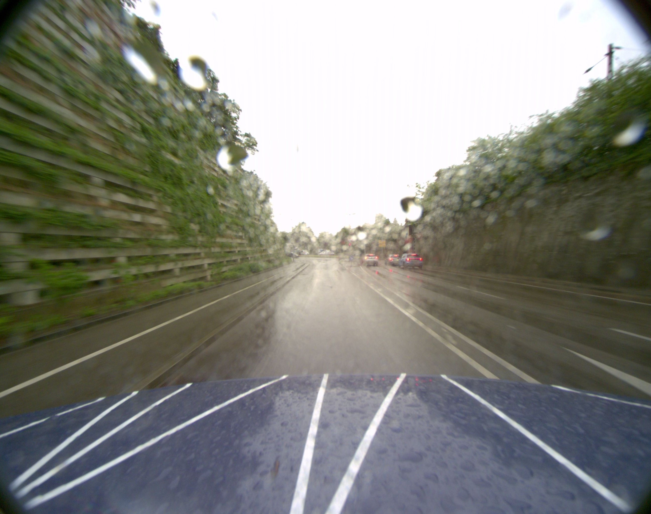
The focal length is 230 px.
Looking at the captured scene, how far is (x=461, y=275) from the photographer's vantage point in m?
19.1

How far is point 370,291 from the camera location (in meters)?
10.00

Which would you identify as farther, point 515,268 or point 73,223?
point 515,268

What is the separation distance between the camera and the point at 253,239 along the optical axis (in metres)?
20.0

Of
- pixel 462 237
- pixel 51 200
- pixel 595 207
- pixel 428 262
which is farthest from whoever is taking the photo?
pixel 428 262

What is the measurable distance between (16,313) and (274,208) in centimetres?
3330

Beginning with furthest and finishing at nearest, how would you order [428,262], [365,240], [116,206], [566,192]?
[365,240] → [428,262] → [566,192] → [116,206]

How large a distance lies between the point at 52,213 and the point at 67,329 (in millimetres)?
2888

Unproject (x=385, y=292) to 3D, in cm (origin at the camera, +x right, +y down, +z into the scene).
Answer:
(249, 137, 966)

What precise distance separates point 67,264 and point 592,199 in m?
17.9

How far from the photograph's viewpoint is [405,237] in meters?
61.2

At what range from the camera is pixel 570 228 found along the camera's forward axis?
33.4 feet

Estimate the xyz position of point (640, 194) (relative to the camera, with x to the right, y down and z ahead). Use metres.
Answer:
(10.85, -2.26, 7.92)

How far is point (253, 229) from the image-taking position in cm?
2069

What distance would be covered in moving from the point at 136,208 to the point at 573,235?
1768 centimetres

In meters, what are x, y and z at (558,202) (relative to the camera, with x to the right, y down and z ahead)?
(11.20, -2.76, 11.05)

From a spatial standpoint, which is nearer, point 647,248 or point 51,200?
point 51,200

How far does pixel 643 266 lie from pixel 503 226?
767 cm

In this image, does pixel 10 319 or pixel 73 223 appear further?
pixel 73 223

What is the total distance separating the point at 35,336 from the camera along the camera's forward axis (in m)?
4.14

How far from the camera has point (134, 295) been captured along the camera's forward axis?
21.4ft

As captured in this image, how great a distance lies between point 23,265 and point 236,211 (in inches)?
580

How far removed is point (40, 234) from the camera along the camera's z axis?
510cm
